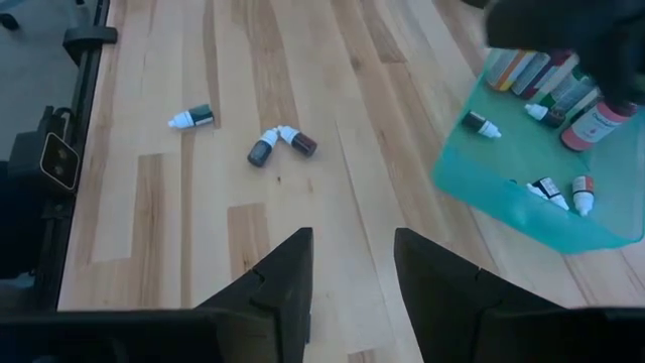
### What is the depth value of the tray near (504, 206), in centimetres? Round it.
The tray near (504, 206) lies at roughly 33cm from the camera.

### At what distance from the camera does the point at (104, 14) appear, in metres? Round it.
The point at (104, 14) has a depth from the camera of 0.45m.

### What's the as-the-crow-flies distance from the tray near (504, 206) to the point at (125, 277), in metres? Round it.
Taking depth into account, the tray near (504, 206) and the point at (125, 277) are 0.37m apart.

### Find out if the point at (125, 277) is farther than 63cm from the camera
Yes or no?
No.

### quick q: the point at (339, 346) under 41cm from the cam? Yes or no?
Yes.

